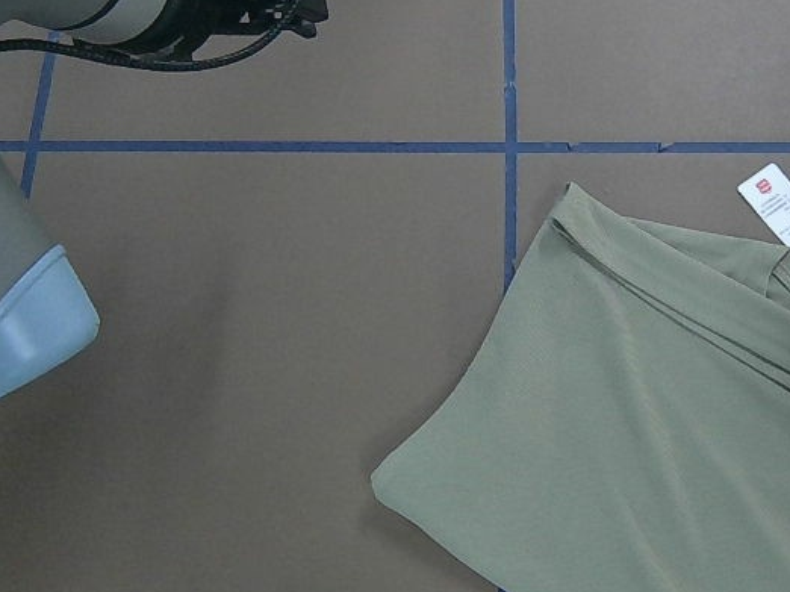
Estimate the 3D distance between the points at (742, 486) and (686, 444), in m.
0.051
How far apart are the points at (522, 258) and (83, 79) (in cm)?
41.9
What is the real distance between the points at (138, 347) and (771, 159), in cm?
53.8
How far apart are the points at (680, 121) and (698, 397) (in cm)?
24.3
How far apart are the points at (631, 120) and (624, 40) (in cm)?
8.1
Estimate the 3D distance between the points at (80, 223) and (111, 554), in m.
0.271
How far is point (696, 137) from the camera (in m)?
0.902
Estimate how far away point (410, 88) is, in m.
0.922
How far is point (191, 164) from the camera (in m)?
0.892
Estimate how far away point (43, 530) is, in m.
0.787
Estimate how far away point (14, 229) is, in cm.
48.9
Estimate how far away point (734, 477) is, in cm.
79.0
